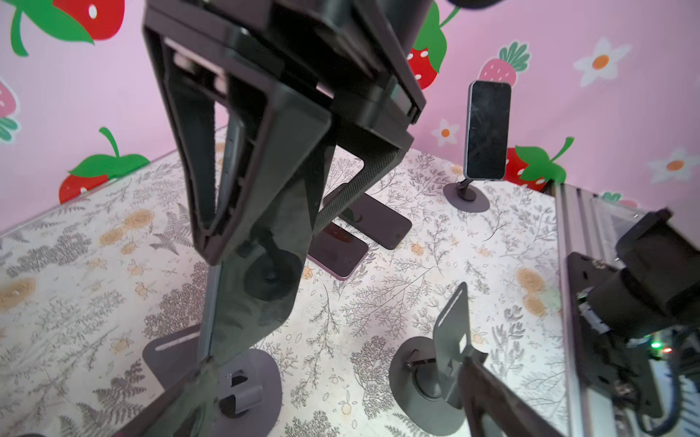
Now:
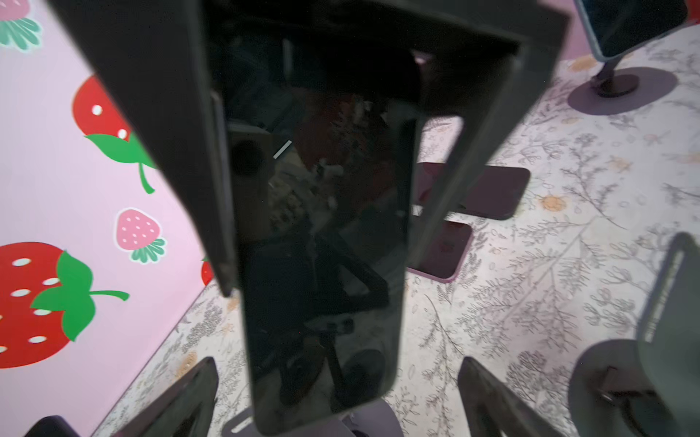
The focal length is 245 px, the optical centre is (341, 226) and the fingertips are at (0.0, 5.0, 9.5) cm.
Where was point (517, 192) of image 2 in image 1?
[401, 234]
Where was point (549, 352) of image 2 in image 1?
[389, 338]
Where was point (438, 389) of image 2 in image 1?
[315, 352]
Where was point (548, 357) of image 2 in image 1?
[387, 341]
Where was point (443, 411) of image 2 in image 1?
[314, 367]
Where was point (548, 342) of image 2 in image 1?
[390, 332]
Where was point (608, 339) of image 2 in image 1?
[418, 335]
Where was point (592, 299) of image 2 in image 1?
[418, 312]
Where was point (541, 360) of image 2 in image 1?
[383, 342]
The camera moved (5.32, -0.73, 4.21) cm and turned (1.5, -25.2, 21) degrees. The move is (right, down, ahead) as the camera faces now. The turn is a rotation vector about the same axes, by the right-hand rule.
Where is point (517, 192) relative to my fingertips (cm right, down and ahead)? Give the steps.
In image 1: (401, 234)
Lens distortion: small
Corrected for the turn = (401, 234) rotated by (-1.5, 25.2, -21) degrees = (536, 193)
Parallax in x = 536 - 517 = 19 px
Pixels from centre = 536 - 341 = 195 px
Depth = (focal length * move right - pixels from centre * move ahead) / parallax = (245 * 5.32 - 195 * 4.21) / 19 = (1303.4 - 820.95) / 19 = 482.45 / 19 = 25.4 cm
Right of the camera ≈ 18.3 cm
Down from the camera ≈ -3.3 cm
From the fingertips = (right, down, depth) - fingertips = (18.3, -3.3, 25.4) - (0.0, 5.0, 9.5) = (18.3, -8.3, 15.9) cm
Between the fingers? no
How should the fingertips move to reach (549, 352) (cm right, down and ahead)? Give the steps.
In image 1: (389, 338)
Lens distortion: small, but non-square pixels can throw off triangulation
Depth ≈ 17.6 cm
Right of the camera ≈ 15.1 cm
Down from the camera ≈ 8.5 cm
From the fingertips = (right, down, depth) - fingertips = (15.1, 8.5, 17.6) - (0.0, 5.0, 9.5) = (15.1, 3.5, 8.1) cm
Between the fingers? no
